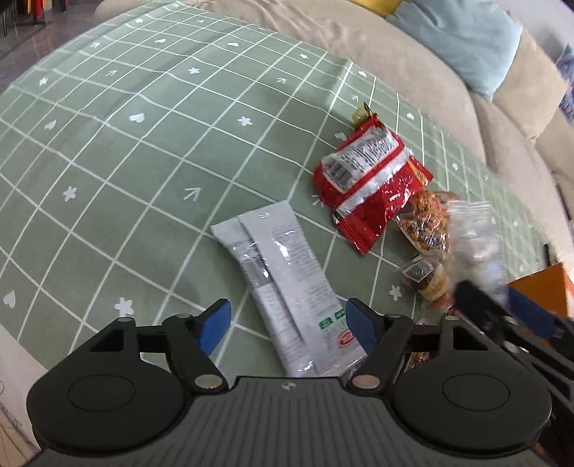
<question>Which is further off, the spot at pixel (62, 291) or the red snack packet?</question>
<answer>The red snack packet.</answer>
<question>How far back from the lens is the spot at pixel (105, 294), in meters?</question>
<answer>0.148 m.</answer>
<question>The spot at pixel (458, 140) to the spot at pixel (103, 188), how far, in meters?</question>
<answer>0.559 m.</answer>
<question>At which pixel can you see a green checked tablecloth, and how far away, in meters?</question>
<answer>(125, 161), 0.188 m</answer>
